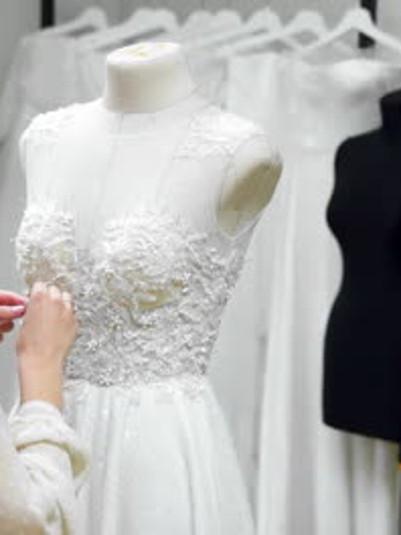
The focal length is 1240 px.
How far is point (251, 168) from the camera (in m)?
1.95
